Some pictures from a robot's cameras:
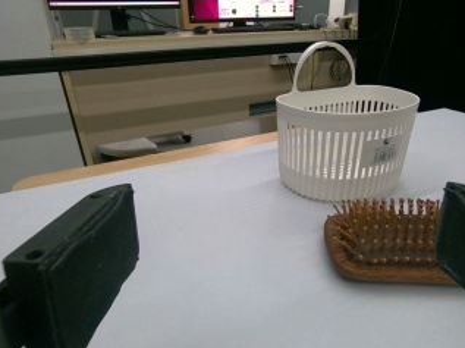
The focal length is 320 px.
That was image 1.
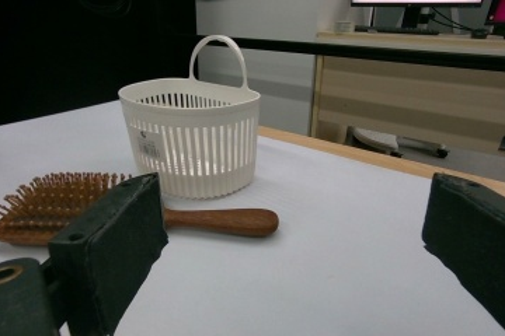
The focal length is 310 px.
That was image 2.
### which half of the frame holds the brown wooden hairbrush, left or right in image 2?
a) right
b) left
b

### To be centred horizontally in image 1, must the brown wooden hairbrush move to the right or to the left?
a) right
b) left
b

